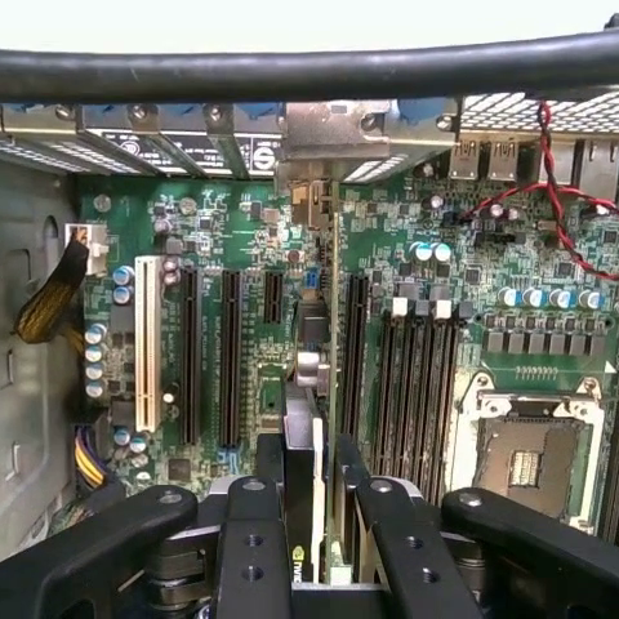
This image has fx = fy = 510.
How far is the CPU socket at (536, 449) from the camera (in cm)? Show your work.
Physical size: about 8.0 cm
Edge pixels: (450, 440), (598, 456)
Apparent size = sqrt((598 - 450)^2 + (456 - 440)^2) = 149 px
Distance = focal length * physical size / apparent size = 510 * 8.0 / 149 = 27.4 cm
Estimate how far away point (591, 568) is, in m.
0.079
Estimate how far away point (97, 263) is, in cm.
23.7
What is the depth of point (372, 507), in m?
0.099
